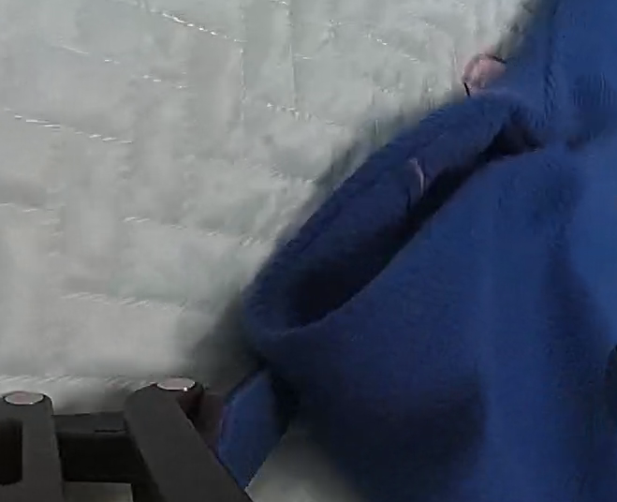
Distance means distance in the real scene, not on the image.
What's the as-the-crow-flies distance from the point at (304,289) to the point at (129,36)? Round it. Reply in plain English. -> It's about 7 cm.
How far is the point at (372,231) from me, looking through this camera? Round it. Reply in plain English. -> Roughly 17 cm from the viewpoint.
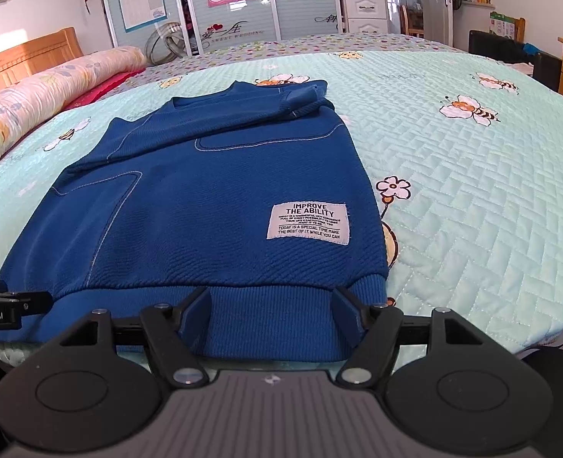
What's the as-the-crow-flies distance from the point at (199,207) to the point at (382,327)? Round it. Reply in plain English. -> It's about 19 cm.
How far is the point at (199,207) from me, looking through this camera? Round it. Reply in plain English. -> Roughly 23 cm from the viewpoint.
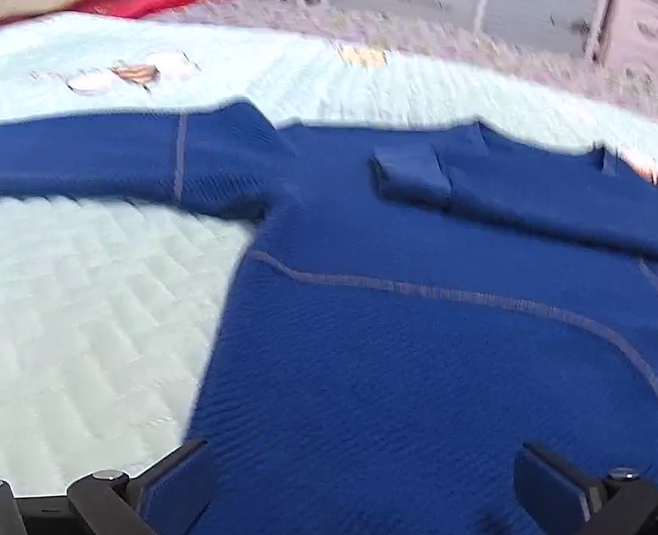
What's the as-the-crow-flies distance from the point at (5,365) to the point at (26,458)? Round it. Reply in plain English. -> It's about 5 cm.
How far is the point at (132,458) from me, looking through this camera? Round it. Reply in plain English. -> Roughly 15 cm from the viewpoint.
